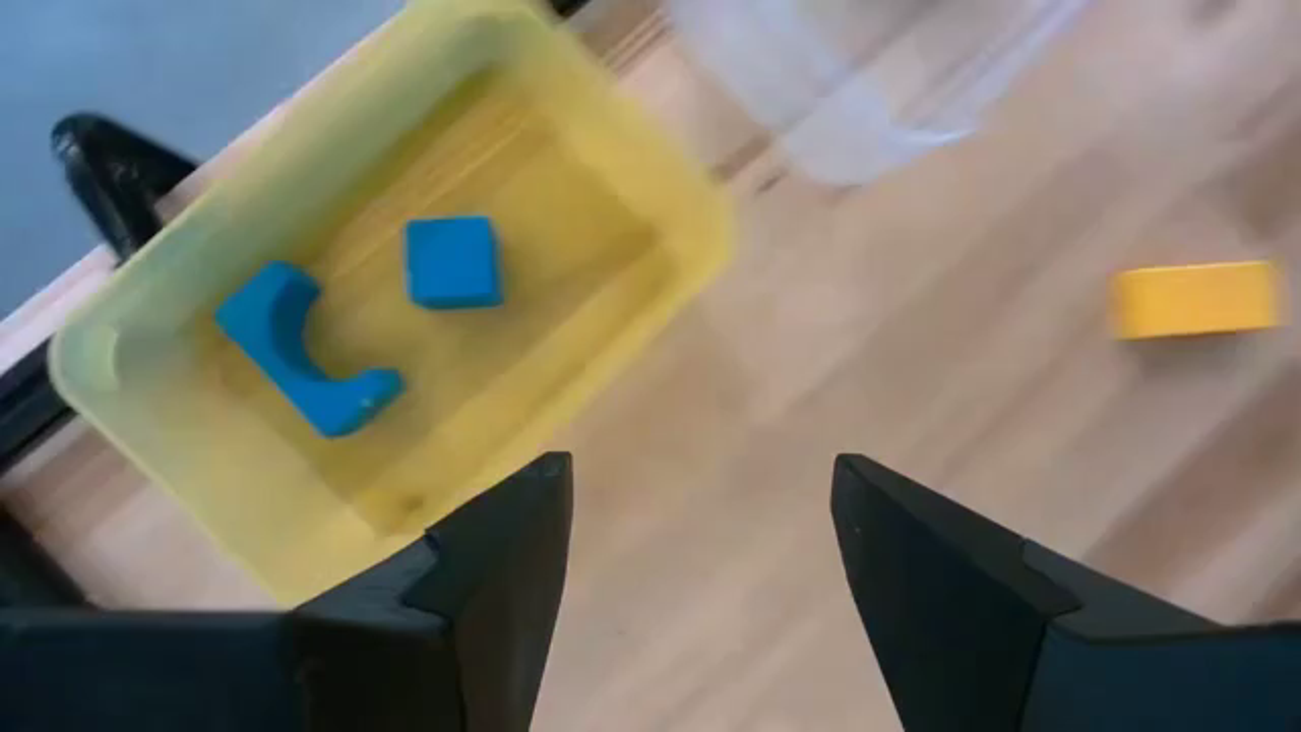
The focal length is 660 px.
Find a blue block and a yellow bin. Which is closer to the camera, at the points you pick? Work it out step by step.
Blue block: pixel (454, 277), depth ≈ 23.4 cm
Yellow bin: pixel (468, 120), depth ≈ 26.5 cm
Depths: 23.4 < 26.5
Closer to the camera: blue block
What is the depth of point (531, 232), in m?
0.268
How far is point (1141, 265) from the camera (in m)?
0.287
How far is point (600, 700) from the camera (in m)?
0.266
